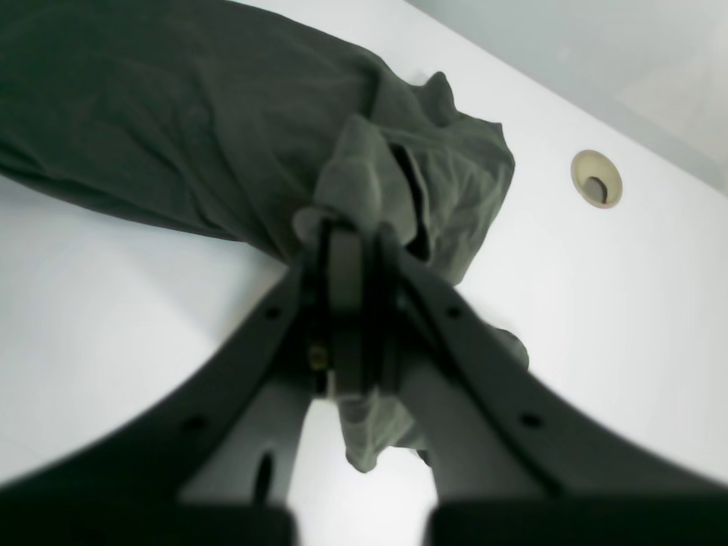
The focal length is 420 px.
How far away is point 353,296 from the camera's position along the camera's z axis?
0.09 m

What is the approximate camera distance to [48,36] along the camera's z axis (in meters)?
0.29

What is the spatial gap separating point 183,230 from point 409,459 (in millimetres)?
230

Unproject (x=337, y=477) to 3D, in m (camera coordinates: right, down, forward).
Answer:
(-0.018, 0.138, 0.280)

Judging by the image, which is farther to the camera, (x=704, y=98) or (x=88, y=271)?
(x=704, y=98)

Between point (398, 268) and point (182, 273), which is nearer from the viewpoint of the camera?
point (398, 268)

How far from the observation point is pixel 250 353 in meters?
0.07

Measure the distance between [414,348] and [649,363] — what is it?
16.08 inches

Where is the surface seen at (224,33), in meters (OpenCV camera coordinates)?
(-0.112, -0.192, 0.333)

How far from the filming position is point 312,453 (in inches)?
10.96

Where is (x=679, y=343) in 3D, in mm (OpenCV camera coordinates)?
(316, 71, 414)

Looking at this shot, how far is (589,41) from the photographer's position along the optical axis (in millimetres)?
462

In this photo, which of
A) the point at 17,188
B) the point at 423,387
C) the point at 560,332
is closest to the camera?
the point at 423,387

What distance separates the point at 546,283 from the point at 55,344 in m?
0.38

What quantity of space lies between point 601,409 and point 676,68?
389 millimetres

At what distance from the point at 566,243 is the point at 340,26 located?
0.30m

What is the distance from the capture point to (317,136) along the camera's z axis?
12.52 inches

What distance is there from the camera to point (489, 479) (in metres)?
0.06

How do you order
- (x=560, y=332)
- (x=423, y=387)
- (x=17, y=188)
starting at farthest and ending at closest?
1. (x=560, y=332)
2. (x=17, y=188)
3. (x=423, y=387)

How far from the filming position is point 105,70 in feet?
0.96

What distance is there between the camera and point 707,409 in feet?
1.32

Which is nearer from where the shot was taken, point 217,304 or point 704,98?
point 217,304

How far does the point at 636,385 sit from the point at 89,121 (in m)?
0.50
